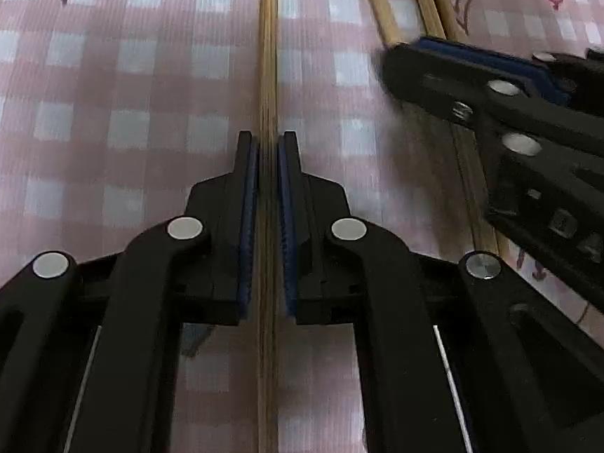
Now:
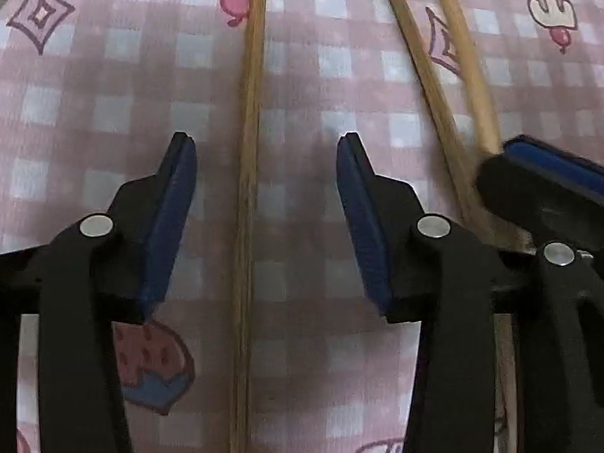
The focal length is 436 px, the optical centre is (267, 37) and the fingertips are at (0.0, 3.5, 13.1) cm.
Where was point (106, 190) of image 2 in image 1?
[131, 131]
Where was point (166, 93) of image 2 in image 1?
[188, 37]
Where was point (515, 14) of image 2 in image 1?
out of view
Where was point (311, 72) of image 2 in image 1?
[323, 16]
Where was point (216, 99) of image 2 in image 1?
[235, 40]
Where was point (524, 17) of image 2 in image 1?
out of view
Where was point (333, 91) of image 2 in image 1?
[344, 34]
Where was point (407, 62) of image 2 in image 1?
[413, 10]
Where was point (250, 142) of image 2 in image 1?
[268, 78]
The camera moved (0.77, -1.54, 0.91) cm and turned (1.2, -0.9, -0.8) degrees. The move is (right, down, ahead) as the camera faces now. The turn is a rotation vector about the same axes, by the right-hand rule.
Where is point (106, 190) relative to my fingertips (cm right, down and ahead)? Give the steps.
In image 1: (131, 131)
Lens distortion: too large to triangulate
Estimated depth ≈ 11.6 cm
Right of the camera ≈ -4.7 cm
Down from the camera ≈ 4.5 cm
Offset = (right, down, depth) - fingertips = (-4.7, 4.5, 11.6) - (0.0, 3.5, 13.1) = (-4.7, 1.0, -1.5) cm
Between the fingers? maybe
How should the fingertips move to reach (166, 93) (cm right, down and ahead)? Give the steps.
In image 1: (188, 37)
Lens distortion: small
Corrected for the turn = (188, 37) rotated by (-1.2, 0.9, 0.8) degrees = (195, 45)
Disparity in y = 45 - 93 = -48 px
Pixels from centre = 45 - 37 = 8 px
Depth = (focal length * move down - pixels from centre * move ahead) / disparity = (436 * (-1.54) - 8 * 0.91) / (-48) = (-671.44 - 7.28) / (-48) = -678.72 / (-48) = 14.1 cm
Right of the camera = (x - centre x) * depth / focal length = (166 - 267) * 14.1 / 436 = -3.3 cm
Down from the camera = (y - centre y) * depth / focal length = (93 - 37) * 14.1 / 436 = 1.8 cm
Offset = (right, down, depth) - fingertips = (-3.3, 1.8, 14.1) - (0.0, 3.5, 13.1) = (-3.3, -1.7, 1.0) cm
Between the fingers? maybe
